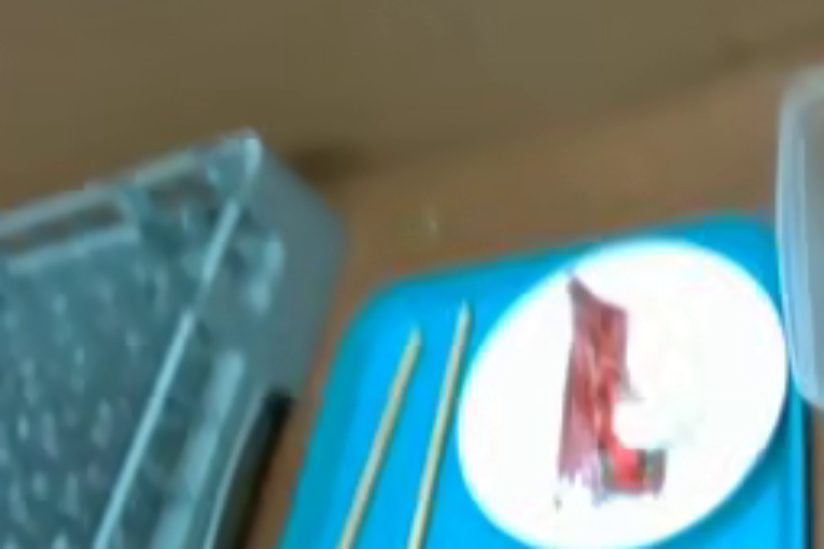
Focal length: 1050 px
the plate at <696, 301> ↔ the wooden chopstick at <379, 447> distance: 8.3 in.
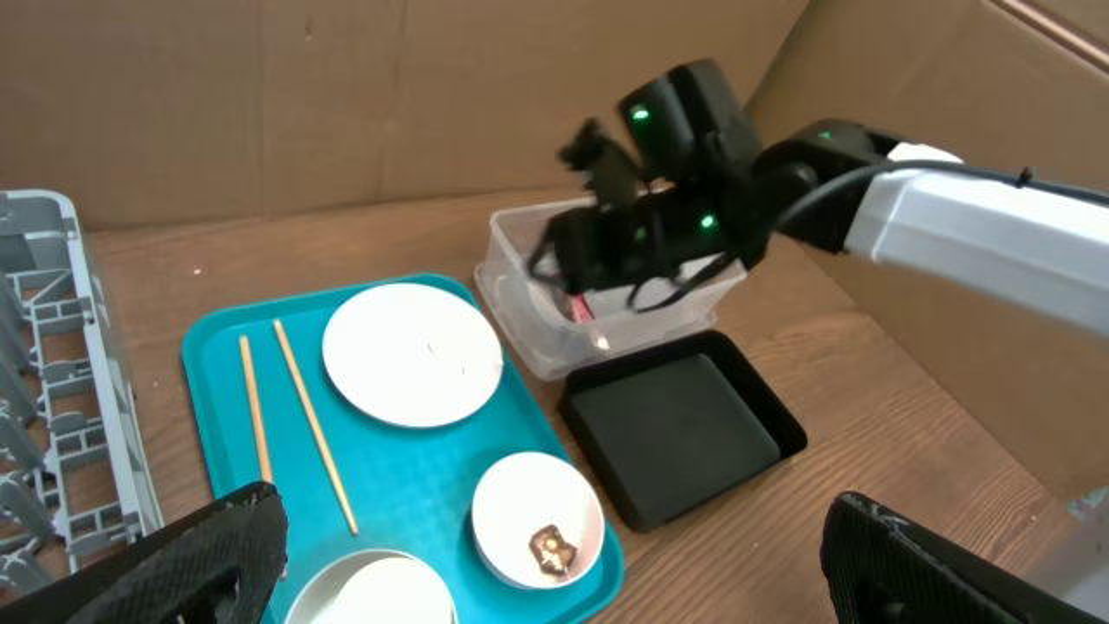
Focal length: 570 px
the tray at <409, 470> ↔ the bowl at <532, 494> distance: 4.6 in.
